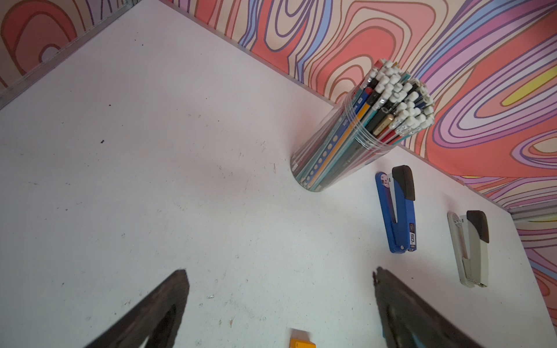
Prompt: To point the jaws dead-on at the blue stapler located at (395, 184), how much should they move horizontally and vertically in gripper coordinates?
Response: 0.222 m right; 0.101 m down

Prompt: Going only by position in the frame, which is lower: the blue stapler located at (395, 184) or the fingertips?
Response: The fingertips

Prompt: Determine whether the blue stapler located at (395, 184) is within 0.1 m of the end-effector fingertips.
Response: No

